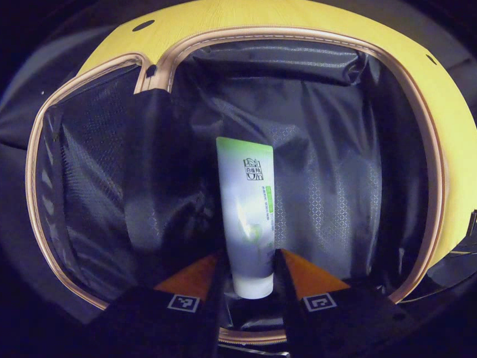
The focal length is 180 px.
1. How wide is the green-and-white tube, so I know how far to open the claw? Round it.
0.03 m
2. What distance separates the green-and-white tube from the camera? Round it.
0.11 m
